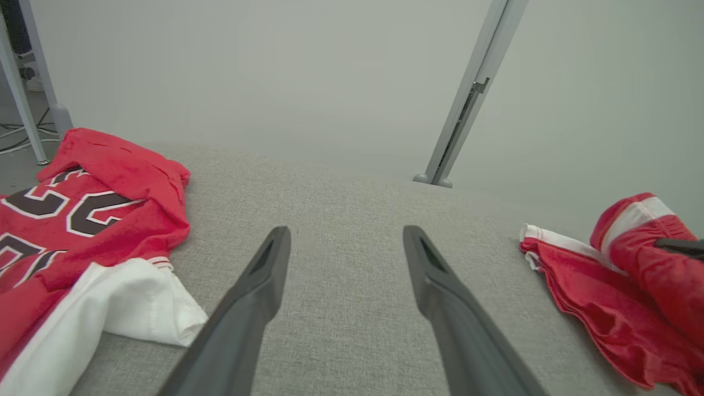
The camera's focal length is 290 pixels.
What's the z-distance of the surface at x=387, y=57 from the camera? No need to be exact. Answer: Around 0.61 meters.
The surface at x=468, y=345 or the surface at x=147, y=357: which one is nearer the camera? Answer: The surface at x=468, y=345.
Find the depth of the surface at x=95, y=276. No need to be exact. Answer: Around 0.16 meters.
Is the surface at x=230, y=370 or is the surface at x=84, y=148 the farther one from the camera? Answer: The surface at x=84, y=148.
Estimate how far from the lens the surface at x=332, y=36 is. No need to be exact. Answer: Around 0.59 meters.
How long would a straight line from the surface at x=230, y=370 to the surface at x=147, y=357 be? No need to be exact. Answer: Around 0.14 meters.
